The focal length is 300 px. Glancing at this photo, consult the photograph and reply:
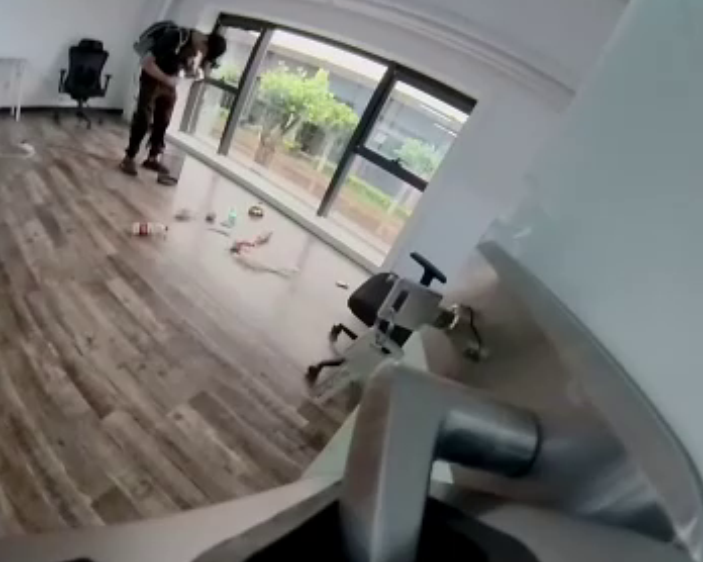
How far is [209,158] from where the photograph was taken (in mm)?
3483

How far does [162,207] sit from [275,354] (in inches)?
64.83

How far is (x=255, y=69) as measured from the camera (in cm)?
329.3

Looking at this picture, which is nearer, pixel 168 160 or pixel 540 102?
pixel 540 102

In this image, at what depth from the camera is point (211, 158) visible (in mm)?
3485

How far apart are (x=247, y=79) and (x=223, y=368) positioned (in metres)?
3.535

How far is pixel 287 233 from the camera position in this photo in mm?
2892

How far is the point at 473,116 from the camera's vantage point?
2.305 meters

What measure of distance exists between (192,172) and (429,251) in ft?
8.540

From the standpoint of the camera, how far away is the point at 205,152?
3.556 meters

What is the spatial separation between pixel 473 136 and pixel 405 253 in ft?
3.898

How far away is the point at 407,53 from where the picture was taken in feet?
8.018

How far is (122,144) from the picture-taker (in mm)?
2920

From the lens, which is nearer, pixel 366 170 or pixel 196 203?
pixel 196 203

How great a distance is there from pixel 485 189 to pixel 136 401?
2.670 m

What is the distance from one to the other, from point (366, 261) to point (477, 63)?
2.035 metres

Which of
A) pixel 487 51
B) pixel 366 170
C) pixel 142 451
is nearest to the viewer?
pixel 142 451

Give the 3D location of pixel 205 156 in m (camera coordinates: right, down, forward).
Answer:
(-1.787, -1.550, 3.497)

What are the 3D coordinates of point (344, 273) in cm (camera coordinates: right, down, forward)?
(-6.4, -6.6, 273.3)

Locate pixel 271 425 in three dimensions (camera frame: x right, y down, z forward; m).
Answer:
(-0.341, 0.597, 1.164)

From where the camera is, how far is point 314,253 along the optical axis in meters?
2.800

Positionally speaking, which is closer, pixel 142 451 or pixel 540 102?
pixel 142 451

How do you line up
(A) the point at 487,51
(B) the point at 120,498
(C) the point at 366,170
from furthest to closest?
(C) the point at 366,170, (A) the point at 487,51, (B) the point at 120,498
